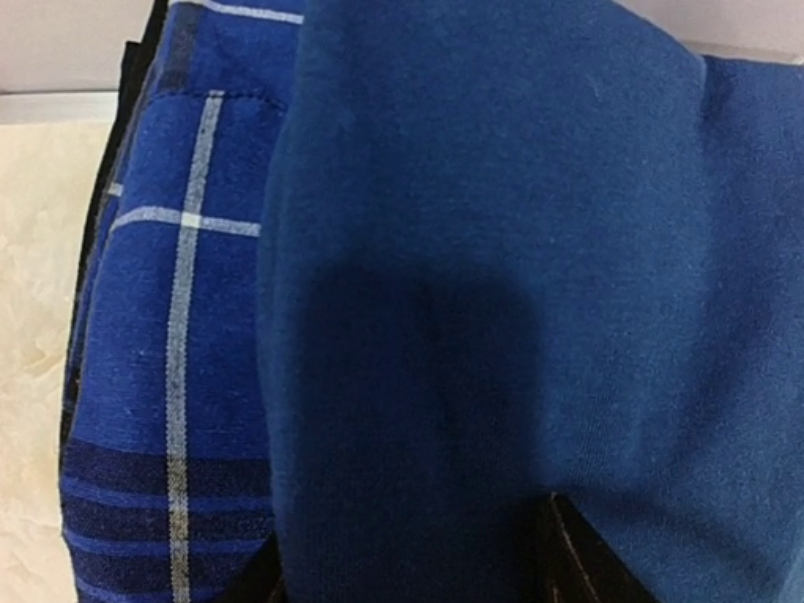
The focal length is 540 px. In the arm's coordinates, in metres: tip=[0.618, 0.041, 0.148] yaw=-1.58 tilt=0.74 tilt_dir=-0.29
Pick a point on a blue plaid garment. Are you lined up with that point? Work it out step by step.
Blue plaid garment: at (164, 452)
Spot straight below the gripper: (431, 523)
Gap right in the picture ≈ -0.052 m
Gap up in the picture ≈ 0.013 m
Picture right, in the arm's axes = (cos(yaw), sin(yaw)) = (cos(-1.58), sin(-1.58)) = (-0.009, -1.000)
Picture up, in the arm's axes = (-sin(yaw), cos(yaw)) = (1.000, -0.009)
Move = gap right × picture right + gap up × picture up = -0.052 × (-0.009, -1.000) + 0.013 × (1.000, -0.009) = (0.013, 0.052) m
Target = tip + move = (0.618, 0.041) + (0.013, 0.052) = (0.631, 0.093) m
Length of the move = √(0.013² + 0.052²) = 0.054 m
Lined up (within 0.02 m)? 0.054 ≥ 0.02, so no
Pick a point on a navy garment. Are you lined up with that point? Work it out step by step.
Navy garment: at (588, 260)
Spot straight below the gripper: (431, 523)
Gap right in the picture ≈ 0.032 m
Gap up in the picture ≈ 0.050 m
Picture right, in the arm's axes = (cos(yaw), sin(yaw)) = (cos(-1.58), sin(-1.58)) = (-0.009, -1.000)
Picture up, in the arm's axes = (-sin(yaw), cos(yaw)) = (1.000, -0.009)
Move = gap right × picture right + gap up × picture up = 0.032 × (-0.009, -1.000) + 0.050 × (1.000, -0.009) = (0.050, -0.032) m
Target = tip + move = (0.618, 0.041) + (0.050, -0.032) = (0.668, 0.009) m
Length of the move = √(0.050² + (-0.032)²) = 0.059 m
Lined up (within 0.02 m)? 0.059 ≥ 0.02, so no
